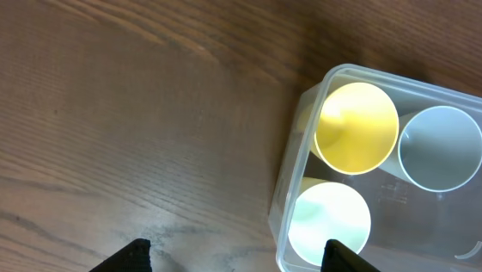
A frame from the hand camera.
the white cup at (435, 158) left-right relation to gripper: right
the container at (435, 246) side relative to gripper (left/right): right
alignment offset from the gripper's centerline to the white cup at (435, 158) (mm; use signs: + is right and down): 211, 58
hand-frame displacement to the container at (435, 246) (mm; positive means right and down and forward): 259, 188, 196
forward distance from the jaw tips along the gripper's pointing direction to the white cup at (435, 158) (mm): 187
